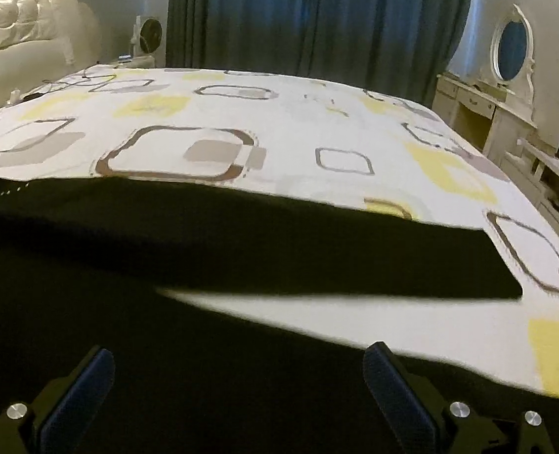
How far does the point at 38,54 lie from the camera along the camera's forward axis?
2.988 ft

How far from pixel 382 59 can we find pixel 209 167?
2869mm

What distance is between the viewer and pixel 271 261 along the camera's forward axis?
0.28 meters

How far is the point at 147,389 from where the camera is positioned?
16.4cm

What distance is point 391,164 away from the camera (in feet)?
1.89

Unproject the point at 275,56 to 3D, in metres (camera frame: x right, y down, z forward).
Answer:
(0.009, -1.651, 2.596)

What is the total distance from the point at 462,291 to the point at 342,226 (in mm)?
164

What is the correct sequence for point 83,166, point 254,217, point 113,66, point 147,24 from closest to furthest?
point 254,217, point 83,166, point 113,66, point 147,24

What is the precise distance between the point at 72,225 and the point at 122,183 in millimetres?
119

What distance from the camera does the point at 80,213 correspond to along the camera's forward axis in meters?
0.28

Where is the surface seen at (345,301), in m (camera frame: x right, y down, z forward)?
(0.061, 0.067, 0.268)

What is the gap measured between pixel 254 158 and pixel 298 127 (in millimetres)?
232

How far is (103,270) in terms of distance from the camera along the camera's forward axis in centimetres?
23.8

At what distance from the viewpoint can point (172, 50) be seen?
250.5 cm

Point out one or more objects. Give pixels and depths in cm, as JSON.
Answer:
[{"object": "pants", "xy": [190, 410], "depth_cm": 16.0}]

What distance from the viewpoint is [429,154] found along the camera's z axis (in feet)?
2.29

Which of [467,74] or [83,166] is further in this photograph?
[467,74]

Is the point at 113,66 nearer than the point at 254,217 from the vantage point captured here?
No
